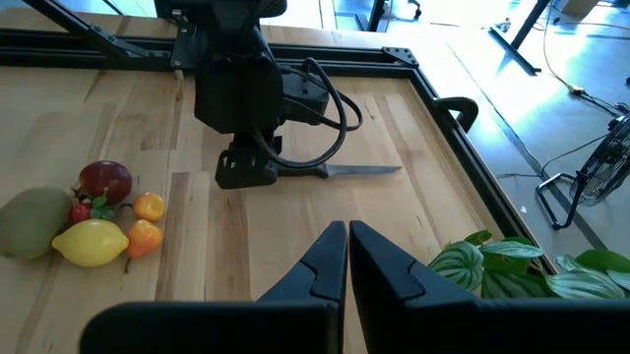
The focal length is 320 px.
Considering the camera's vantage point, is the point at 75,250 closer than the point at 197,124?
Yes

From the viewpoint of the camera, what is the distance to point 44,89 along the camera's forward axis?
0.45 meters

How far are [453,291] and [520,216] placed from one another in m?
0.42

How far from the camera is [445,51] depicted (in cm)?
263.0

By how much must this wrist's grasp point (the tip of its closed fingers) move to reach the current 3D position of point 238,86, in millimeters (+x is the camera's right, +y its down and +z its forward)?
(-69, -83, 116)

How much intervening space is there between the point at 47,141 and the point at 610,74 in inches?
153.76

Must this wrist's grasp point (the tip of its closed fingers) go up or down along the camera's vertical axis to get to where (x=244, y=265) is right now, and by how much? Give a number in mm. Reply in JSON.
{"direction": "down", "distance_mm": 73}

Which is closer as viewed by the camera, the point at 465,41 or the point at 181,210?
the point at 181,210

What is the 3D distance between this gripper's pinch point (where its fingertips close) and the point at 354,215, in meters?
0.28

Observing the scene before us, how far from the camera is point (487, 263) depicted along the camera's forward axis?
0.968 feet

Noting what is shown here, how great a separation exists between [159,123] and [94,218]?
0.18m

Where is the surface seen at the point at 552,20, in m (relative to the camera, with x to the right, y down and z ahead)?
(2.560, -1.732, 3.485)

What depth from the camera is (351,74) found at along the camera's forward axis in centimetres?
59.1

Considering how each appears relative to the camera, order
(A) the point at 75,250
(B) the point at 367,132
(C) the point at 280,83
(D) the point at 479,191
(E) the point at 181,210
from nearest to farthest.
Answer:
(C) the point at 280,83 < (A) the point at 75,250 < (E) the point at 181,210 < (D) the point at 479,191 < (B) the point at 367,132

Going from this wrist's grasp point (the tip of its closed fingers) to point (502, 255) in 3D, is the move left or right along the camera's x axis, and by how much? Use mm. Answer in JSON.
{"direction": "right", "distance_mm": 158}

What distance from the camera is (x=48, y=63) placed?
1.559 ft

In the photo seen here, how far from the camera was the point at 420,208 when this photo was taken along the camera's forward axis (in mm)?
414

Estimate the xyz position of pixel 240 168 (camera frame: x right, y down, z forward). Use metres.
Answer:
(-0.075, -0.007, 0.296)

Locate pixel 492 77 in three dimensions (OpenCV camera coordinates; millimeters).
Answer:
(1349, -782, 2488)

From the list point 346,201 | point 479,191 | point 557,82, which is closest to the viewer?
point 346,201

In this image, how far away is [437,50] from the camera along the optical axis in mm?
2621

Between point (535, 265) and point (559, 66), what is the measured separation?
3.27m

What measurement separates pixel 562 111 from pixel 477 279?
2677 mm

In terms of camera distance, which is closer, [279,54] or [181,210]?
[181,210]

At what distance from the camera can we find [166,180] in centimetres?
38.1

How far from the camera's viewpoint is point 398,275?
0.218ft

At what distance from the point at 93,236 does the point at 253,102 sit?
0.20 m
